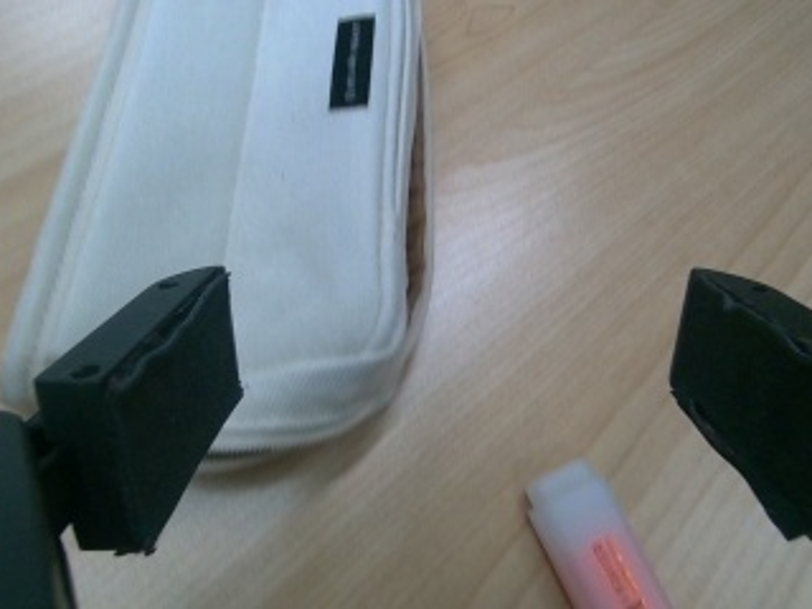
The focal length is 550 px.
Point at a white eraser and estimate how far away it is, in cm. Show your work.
Pixel: (577, 516)
Endpoints: (556, 568), (628, 530)
Size in the image = √((628 - 556)² + (568 - 530)²) = 81 px
Physical size ≈ 2.3 cm
Depth = focal length × physical size / size in the image = 550 × 2.3 / 81 = 15.6 cm
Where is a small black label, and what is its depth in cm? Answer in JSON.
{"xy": [351, 69], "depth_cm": 17.5}
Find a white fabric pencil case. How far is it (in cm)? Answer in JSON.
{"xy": [247, 148], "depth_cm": 17.0}
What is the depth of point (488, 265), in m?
0.202
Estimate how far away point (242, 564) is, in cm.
15.4
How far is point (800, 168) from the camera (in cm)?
24.1
